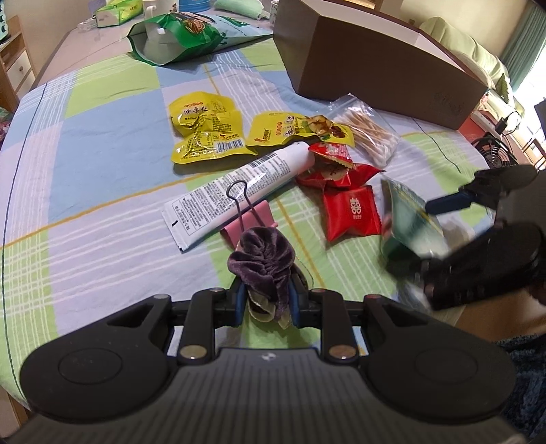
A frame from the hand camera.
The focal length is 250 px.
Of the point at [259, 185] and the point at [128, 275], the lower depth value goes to the point at [128, 275].
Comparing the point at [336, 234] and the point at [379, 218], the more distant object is the point at [379, 218].
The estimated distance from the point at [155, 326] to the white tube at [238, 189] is 5.5 in.
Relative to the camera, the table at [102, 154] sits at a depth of 8.7 in.
